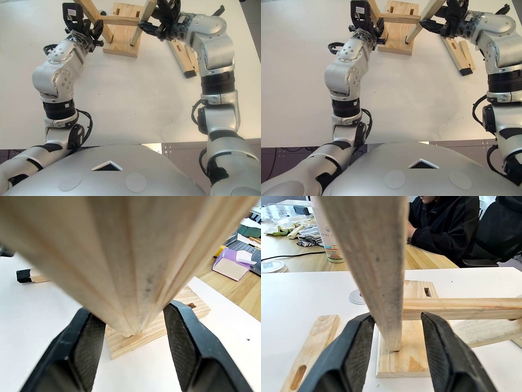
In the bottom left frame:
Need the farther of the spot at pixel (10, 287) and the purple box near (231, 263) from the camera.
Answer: The purple box near (231, 263) is the more distant one.
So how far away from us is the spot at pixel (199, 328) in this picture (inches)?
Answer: 2.4 in, roughly.
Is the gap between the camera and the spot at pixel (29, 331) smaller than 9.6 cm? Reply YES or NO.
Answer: NO.
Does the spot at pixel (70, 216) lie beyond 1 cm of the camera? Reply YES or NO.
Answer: YES.
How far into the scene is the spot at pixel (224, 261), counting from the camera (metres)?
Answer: I'd say 0.403 m.
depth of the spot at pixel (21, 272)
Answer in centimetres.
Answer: The spot at pixel (21, 272) sits about 26.3 cm away.
